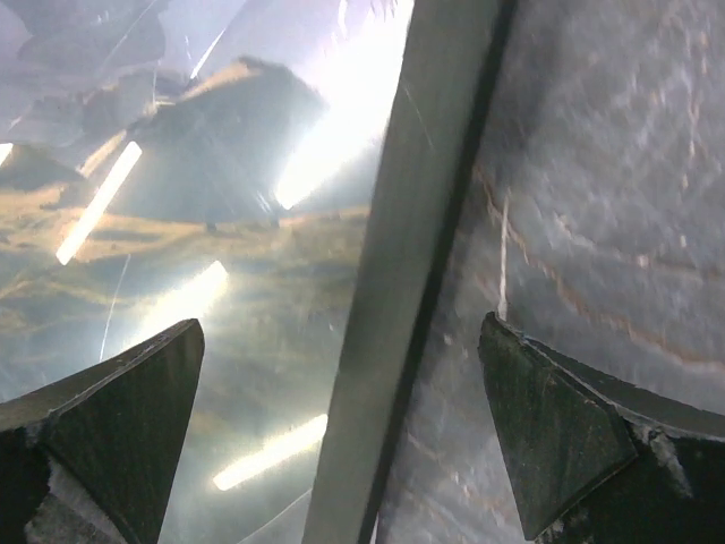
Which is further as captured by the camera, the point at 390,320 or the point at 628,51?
the point at 390,320

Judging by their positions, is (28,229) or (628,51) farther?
(28,229)

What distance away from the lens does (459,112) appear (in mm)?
140

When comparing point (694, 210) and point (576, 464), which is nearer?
point (576, 464)

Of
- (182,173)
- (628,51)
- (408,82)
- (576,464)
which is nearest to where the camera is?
(576,464)

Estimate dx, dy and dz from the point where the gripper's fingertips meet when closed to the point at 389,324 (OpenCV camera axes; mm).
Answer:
(16, 0, 16)

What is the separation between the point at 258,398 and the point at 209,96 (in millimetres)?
120

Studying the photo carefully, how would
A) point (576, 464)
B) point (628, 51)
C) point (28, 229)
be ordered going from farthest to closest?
1. point (28, 229)
2. point (628, 51)
3. point (576, 464)

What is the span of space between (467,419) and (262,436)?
0.302 feet

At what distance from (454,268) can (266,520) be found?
15.1 centimetres

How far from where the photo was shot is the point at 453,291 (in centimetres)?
15.7

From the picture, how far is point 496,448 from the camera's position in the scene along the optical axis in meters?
0.163

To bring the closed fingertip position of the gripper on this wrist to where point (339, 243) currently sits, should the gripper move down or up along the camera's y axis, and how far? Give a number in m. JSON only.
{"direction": "up", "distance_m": 0.027}

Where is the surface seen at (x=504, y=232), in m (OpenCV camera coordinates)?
(0.042, -0.011, 0.146)

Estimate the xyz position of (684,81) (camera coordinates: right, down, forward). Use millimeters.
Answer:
(77, -46, 120)

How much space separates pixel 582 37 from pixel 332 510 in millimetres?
185

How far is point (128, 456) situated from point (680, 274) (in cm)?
13.9

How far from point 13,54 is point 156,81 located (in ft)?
0.275

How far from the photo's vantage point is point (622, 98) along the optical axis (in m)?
0.125

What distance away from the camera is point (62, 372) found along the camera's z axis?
0.252 meters

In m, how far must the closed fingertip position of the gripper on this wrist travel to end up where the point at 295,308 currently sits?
0.040

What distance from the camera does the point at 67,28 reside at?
193 millimetres

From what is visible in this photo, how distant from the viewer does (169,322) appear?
0.694ft

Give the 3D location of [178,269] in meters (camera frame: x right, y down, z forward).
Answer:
(-0.077, -0.001, 0.201)

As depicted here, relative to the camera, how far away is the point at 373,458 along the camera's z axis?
181 millimetres

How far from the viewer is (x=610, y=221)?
133 millimetres

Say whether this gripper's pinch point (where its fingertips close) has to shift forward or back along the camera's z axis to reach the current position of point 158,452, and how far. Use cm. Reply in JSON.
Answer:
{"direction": "back", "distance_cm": 3.8}
